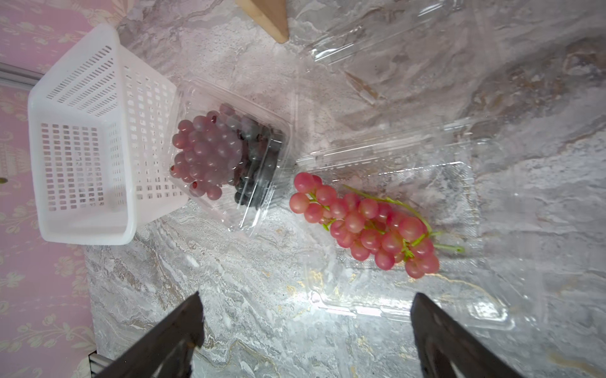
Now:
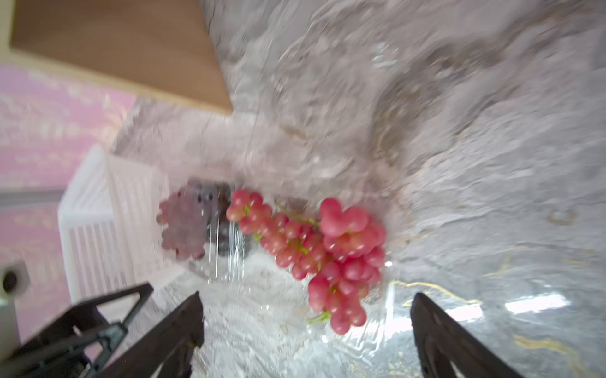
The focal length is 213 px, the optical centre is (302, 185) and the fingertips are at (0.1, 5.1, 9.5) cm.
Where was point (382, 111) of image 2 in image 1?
[484, 93]
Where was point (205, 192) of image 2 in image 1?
[244, 127]
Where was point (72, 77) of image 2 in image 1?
out of view
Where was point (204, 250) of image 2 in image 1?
[222, 191]
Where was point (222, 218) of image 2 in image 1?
[258, 166]
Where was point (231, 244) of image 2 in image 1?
[257, 196]
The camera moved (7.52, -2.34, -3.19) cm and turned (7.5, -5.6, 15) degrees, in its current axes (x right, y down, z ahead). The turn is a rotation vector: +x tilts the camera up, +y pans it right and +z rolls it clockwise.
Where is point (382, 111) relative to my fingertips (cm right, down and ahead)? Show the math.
Same point in image 1: (484, 93)
Lens distortion: small
Corrected for the turn = (484, 93) rotated by (-7.5, 5.6, -15) degrees = (481, 71)
Parallax in x = 481 - 382 = 99 px
Pixels from centre = 481 - 302 = 179 px
Depth = (focal length * move right - pixels from centre * move ahead) / parallax = (213 * 7.52 - 179 * (-3.19)) / 99 = (1601.76 - (-571.01)) / 99 = 2172.77 / 99 = 21.9 cm
Right of the camera: about 8.1 cm
Down from the camera: about -7.1 cm
From the fingertips = (right, down, depth) - fingertips = (8.1, -7.1, 21.9) - (0.1, 5.1, 9.5) = (8.0, -12.2, 12.4) cm
Is that point where the fingertips would close? no
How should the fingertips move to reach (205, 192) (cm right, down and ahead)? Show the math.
Same point in image 1: (244, 127)
Lens distortion: small
Corrected for the turn = (244, 127) rotated by (-7.5, 5.6, -15) degrees = (258, 170)
Parallax in x = 258 - 205 = 53 px
Pixels from centre = 258 - 302 = -44 px
Depth = (focal length * move right - pixels from centre * move ahead) / parallax = (213 * 7.52 - (-44) * (-3.19)) / 53 = (1601.76 - 140.36) / 53 = 1461.4 / 53 = 27.6 cm
Right of the camera = (x - centre x) * depth / focal length = (205 - 302) * 27.6 / 213 = -12.6 cm
Down from the camera = (y - centre y) * depth / focal length = (192 - 185) * 27.6 / 213 = 0.9 cm
From the fingertips = (right, down, depth) - fingertips = (-12.6, 0.9, 27.6) - (0.1, 5.1, 9.5) = (-12.7, -4.2, 18.1) cm
Is that point where the fingertips would close? no
